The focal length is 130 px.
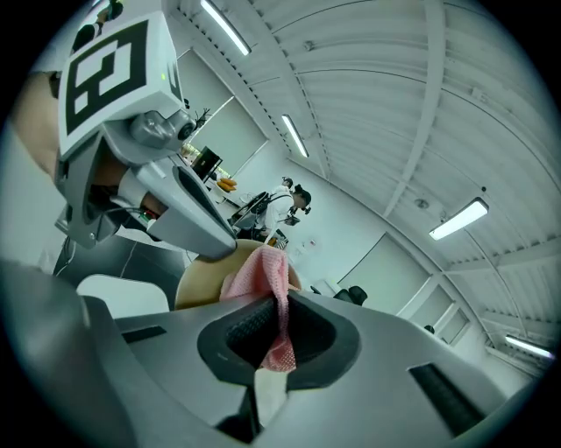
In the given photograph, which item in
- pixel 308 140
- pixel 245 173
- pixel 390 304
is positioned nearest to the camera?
pixel 390 304

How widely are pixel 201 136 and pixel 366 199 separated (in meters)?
4.605

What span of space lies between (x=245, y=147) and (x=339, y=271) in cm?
436.1

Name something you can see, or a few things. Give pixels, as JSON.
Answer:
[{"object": "pink cloth", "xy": [260, 273]}]

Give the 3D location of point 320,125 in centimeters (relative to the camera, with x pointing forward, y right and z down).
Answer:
(217.9, 71.1, -192.5)

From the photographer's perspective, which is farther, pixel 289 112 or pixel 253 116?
pixel 253 116

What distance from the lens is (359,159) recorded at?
2.126 metres

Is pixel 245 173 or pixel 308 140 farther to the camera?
pixel 245 173

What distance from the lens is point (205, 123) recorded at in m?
2.713

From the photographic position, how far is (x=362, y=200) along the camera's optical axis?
288.2 cm

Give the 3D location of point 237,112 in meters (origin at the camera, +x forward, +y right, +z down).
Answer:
(2.915, -1.298, -3.112)

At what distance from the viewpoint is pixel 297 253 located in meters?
3.127

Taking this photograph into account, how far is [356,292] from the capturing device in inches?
64.15

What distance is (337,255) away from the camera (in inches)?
116.59

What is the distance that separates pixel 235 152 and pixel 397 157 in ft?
13.179

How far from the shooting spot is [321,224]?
3.352 metres

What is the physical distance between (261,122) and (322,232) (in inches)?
142.50

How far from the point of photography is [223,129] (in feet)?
9.946
